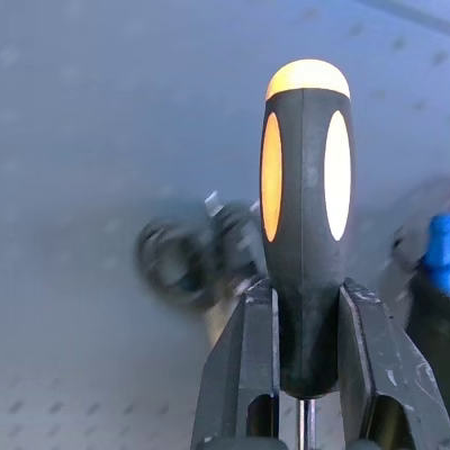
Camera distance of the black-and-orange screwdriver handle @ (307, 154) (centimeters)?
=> 11
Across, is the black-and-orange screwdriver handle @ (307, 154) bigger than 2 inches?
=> No.
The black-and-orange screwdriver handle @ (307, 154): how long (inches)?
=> 3
